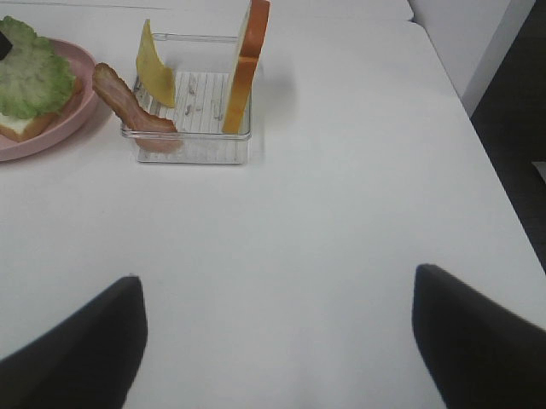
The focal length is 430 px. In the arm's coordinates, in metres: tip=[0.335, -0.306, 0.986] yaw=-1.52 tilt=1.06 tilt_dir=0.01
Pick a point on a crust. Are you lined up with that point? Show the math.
Crust: pixel (258, 12)
Spot straight below the gripper: below the picture
Offset right in the picture ≈ -0.001 m
Offset up in the picture ≈ 0.343 m
Picture right, in the arm's axes = (cos(yaw), sin(yaw)) = (cos(-1.52), sin(-1.52)) = (0.051, -0.999)
Picture up, in the arm's axes = (-sin(yaw), cos(yaw)) = (0.999, 0.051)
Move = offset right × picture right + offset up × picture up = -0.001 × (0.051, -0.999) + 0.343 × (0.999, 0.051) = (0.343, 0.018) m
Goal = tip + move = (0.335, -0.306) + (0.343, 0.018) = (0.678, -0.288) m
Distance to move = √(0.343² + 0.018²) = 0.343 m
Lined up (within 0.02 m)? 0.343 ≥ 0.02, so no
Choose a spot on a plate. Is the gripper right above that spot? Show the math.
Plate: pixel (78, 110)
Spot straight below the gripper: below the picture
Offset right in the picture ≈ -0.190 m
Offset up in the picture ≈ 0.316 m
Picture right, in the arm's axes = (cos(yaw), sin(yaw)) = (cos(-1.52), sin(-1.52)) = (0.051, -0.999)
Picture up, in the arm's axes = (-sin(yaw), cos(yaw)) = (0.999, 0.051)
Move = offset right × picture right + offset up × picture up = -0.190 × (0.051, -0.999) + 0.316 × (0.999, 0.051) = (0.306, 0.206) m
Goal = tip + move = (0.335, -0.306) + (0.306, 0.206) = (0.641, -0.100) m
Distance to move = √(0.306² + 0.206²) = 0.369 m
Lined up (within 0.02 m)? 0.369 ≥ 0.02, so no
